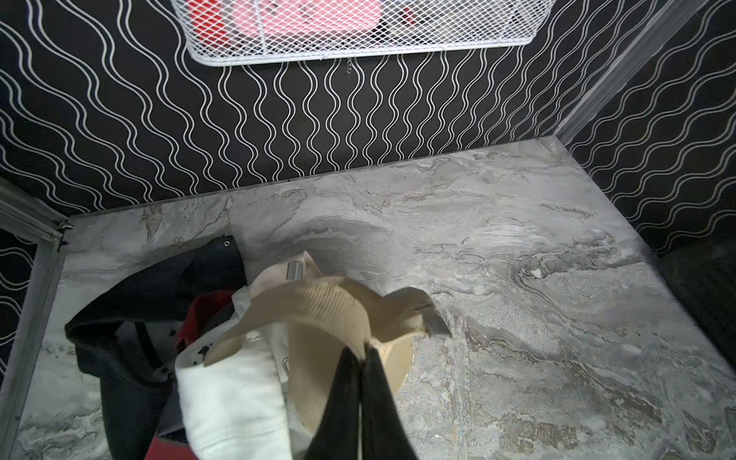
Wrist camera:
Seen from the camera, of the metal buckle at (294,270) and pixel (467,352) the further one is pixel (467,352).
